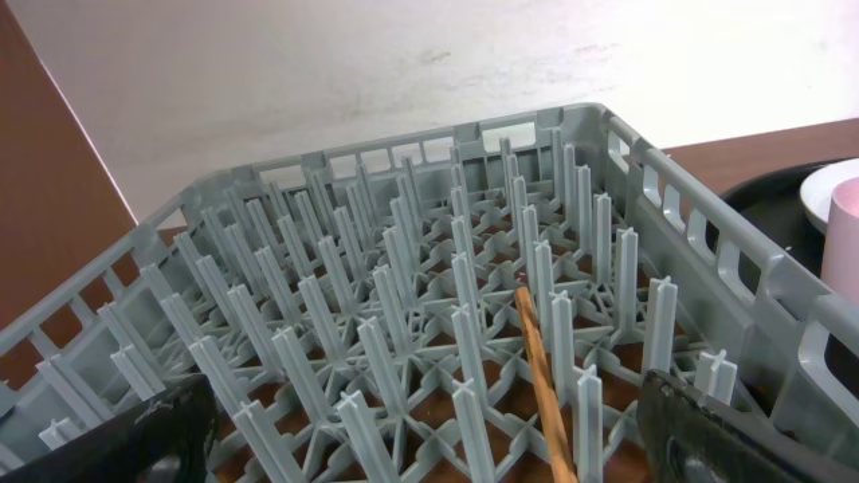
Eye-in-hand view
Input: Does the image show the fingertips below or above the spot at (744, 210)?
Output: Below.
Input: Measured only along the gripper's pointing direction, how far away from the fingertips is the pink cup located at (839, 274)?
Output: 16 centimeters.
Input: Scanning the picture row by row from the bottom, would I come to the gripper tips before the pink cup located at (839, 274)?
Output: Yes.
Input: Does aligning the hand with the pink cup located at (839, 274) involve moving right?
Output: Yes.
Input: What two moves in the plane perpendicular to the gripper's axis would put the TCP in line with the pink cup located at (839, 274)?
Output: 25 centimeters right, 6 centimeters down.
